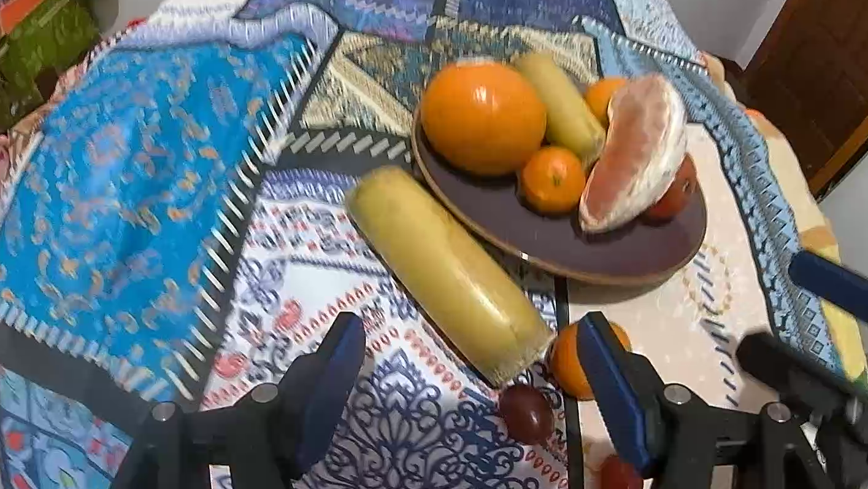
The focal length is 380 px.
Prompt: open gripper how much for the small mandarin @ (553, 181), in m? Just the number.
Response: 0.033

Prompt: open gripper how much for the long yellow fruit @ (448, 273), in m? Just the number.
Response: 0.037

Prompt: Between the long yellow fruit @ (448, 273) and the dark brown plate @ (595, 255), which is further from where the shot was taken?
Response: dark brown plate

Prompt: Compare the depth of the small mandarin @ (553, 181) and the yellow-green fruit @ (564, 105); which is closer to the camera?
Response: small mandarin

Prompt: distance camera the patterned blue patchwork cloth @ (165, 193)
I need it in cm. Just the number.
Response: 16.3

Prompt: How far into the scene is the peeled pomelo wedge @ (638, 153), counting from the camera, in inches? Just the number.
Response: 6.7

